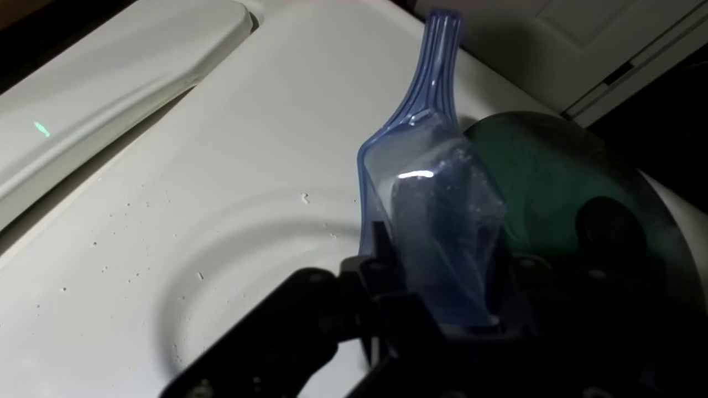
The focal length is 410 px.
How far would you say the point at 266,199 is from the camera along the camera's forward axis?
239mm

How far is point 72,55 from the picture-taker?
0.856 ft

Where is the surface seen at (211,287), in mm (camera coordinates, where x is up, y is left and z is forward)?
(-44, 75, 209)

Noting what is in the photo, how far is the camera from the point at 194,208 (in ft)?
0.731

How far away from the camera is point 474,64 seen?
1.173 ft

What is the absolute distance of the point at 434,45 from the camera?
184mm

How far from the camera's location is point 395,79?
31.7cm

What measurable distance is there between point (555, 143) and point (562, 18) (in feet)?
4.567

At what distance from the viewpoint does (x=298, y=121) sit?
0.270m

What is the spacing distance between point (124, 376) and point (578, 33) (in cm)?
172.0

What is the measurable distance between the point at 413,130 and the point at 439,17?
5.1 centimetres

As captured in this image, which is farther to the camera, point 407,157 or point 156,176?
point 156,176

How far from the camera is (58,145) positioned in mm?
221

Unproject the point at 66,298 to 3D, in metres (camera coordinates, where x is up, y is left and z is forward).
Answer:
(-0.044, 0.133, 0.186)

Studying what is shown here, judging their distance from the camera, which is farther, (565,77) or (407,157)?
(565,77)

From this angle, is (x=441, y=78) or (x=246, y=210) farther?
(x=246, y=210)

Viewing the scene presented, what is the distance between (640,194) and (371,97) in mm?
236
